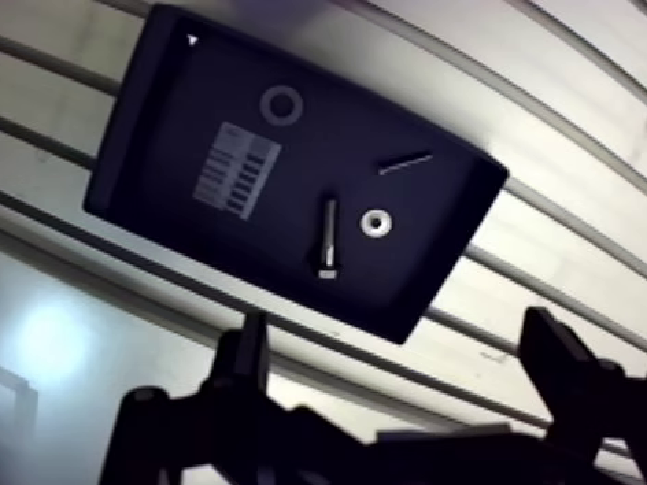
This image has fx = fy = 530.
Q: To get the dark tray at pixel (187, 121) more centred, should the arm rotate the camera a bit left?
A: Yes.
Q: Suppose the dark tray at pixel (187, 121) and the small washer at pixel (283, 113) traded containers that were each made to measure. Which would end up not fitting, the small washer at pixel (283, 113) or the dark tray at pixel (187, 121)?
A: The dark tray.
